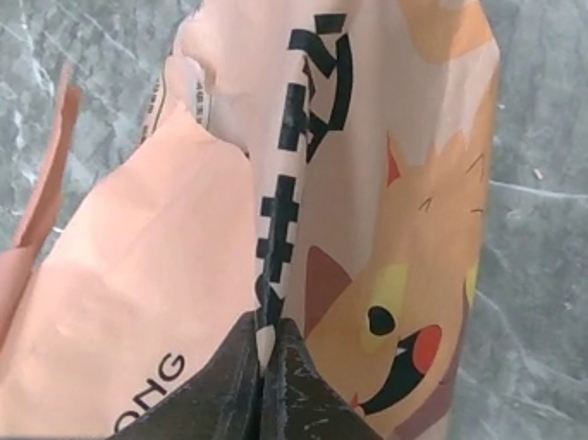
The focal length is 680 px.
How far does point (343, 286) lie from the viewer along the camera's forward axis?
0.501 ft

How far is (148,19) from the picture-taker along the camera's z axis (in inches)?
12.35

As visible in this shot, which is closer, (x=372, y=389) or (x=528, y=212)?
(x=372, y=389)

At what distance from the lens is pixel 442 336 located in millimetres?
186

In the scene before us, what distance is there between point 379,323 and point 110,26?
0.22m

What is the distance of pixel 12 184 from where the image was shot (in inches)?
12.12

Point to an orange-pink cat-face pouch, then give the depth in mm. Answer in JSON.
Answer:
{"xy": [336, 93], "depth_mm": 139}

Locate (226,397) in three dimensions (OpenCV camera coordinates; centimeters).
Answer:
(-1.0, 2.5, 9.5)

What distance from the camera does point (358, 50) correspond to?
144 mm

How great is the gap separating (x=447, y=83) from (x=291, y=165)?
0.07 m

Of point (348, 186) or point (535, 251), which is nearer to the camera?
point (348, 186)

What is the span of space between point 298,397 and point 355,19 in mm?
84

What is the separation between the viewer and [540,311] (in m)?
0.26

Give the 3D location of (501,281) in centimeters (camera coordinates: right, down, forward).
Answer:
(8.3, 2.5, 26.7)

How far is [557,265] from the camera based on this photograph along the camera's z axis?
0.870 ft

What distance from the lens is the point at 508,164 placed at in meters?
0.28

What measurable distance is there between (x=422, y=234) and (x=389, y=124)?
0.03 m
